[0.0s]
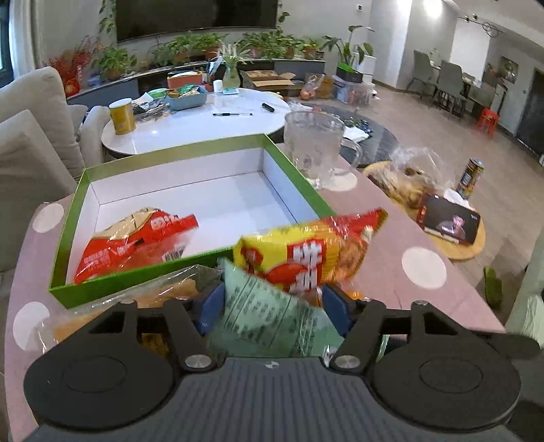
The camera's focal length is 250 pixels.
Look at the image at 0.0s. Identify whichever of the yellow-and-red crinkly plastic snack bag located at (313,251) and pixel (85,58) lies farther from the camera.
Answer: Pixel (85,58), I'd say.
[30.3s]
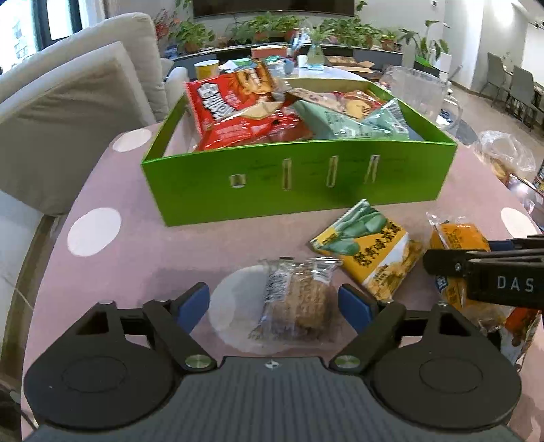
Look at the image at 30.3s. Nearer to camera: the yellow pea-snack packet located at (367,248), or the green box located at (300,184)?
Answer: The yellow pea-snack packet is nearer the lens.
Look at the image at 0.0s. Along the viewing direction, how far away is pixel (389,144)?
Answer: Roughly 97.5 cm from the viewpoint.
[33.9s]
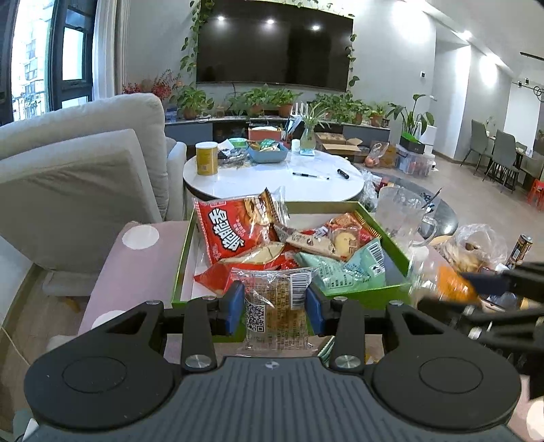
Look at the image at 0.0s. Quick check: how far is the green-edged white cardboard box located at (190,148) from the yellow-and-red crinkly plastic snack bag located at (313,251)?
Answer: Approximately 25.5 cm.
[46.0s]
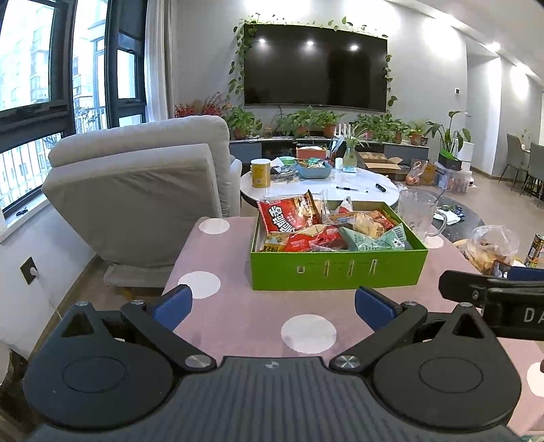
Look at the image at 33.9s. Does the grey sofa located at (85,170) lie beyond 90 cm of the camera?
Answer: No
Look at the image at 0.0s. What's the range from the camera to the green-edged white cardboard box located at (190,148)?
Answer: Close to 34.0 cm.
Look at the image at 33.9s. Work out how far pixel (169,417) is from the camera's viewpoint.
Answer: Estimated at 3.9 cm.
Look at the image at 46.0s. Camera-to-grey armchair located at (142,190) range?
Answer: The depth is 61.2 cm.
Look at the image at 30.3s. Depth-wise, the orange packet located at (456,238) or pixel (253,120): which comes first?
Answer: Pretty sure it's the orange packet located at (456,238).
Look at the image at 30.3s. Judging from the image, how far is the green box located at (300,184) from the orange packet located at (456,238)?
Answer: That's roughly 13.2 cm.
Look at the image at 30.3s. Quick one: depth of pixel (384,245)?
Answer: 17.8 cm from the camera.
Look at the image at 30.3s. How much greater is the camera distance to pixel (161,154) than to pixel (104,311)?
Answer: By about 13.5 cm.
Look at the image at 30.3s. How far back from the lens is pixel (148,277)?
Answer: 18.5 cm, roughly.
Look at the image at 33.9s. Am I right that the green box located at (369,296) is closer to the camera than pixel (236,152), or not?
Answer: Yes
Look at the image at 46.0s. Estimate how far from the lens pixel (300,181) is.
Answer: That's 120.9 cm.
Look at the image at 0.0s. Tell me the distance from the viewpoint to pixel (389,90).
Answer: Close to 352.7 cm.
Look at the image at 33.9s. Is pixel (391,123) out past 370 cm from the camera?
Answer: No
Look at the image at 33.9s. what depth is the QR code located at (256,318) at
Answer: Estimated at 13.5 cm.
